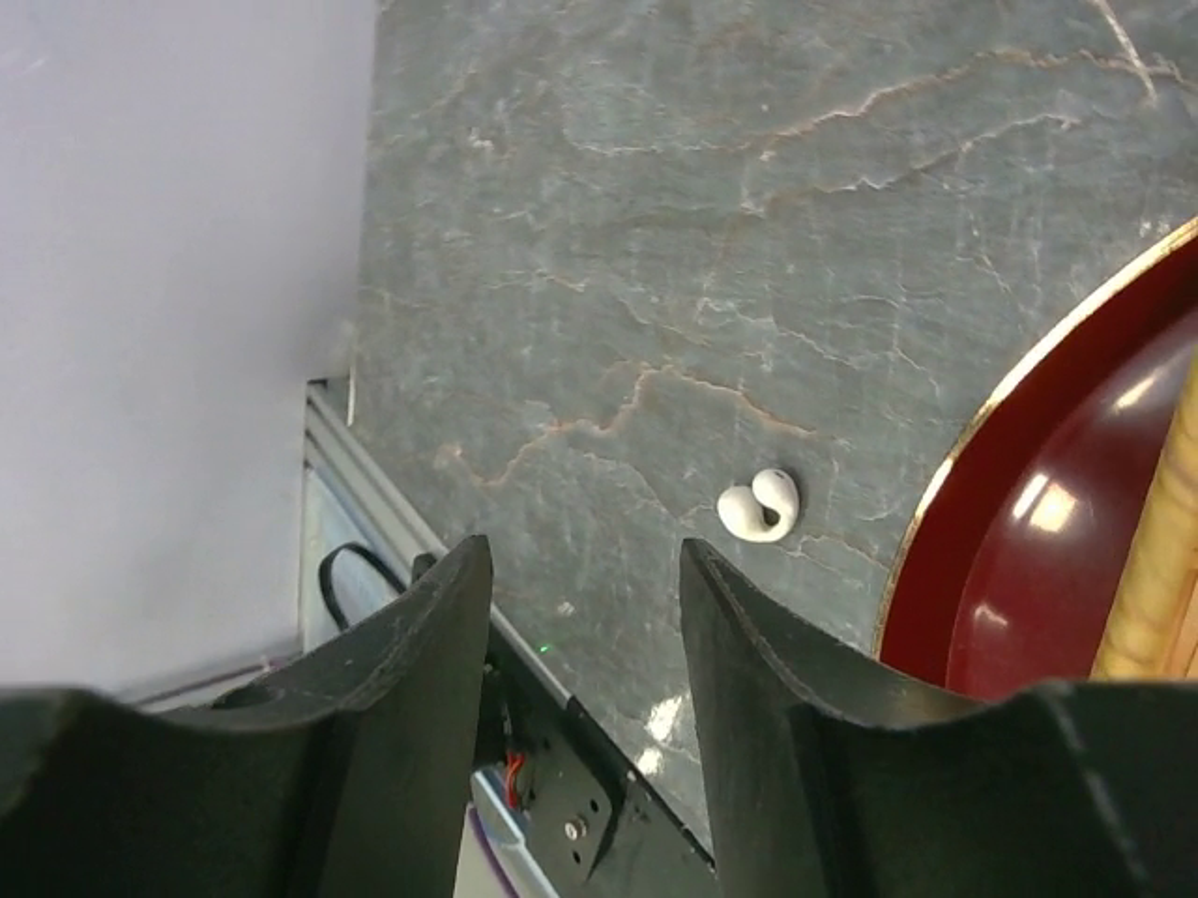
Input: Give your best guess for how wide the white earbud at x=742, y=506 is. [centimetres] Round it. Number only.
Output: 3
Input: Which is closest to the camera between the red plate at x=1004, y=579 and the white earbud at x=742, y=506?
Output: red plate
